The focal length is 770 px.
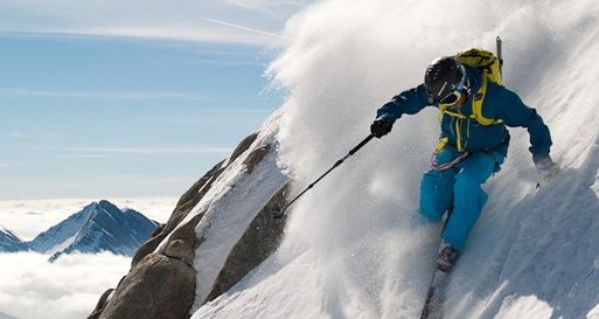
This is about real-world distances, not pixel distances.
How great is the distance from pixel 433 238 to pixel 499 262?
1489mm

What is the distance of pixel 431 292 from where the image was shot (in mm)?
10737

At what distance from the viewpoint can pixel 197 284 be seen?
21792mm

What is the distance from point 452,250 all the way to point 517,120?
1975mm

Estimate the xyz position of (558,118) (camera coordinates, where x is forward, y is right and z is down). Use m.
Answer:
(11.69, 3.75, -0.60)

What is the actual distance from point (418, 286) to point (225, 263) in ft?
33.4

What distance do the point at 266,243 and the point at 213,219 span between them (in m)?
3.84

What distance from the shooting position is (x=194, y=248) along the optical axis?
23.0 meters

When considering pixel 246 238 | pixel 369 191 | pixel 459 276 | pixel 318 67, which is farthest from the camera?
pixel 246 238

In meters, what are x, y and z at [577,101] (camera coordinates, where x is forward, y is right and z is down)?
(11.55, 3.96, -0.84)

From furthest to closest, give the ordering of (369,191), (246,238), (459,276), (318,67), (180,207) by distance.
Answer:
(180,207)
(246,238)
(318,67)
(369,191)
(459,276)

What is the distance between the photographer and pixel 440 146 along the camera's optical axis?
1145cm

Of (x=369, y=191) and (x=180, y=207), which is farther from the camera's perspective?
(x=180, y=207)

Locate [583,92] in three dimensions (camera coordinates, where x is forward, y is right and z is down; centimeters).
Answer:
(1157, 405, -96)

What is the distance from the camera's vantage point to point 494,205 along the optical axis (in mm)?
11349

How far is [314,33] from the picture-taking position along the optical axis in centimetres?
1679

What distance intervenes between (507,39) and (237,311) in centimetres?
875

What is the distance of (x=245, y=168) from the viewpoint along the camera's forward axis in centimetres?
2526

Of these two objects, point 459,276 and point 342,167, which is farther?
point 342,167

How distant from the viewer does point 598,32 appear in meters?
12.4

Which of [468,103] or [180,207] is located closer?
[468,103]

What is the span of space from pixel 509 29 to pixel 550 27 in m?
0.67

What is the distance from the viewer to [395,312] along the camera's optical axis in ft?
37.7
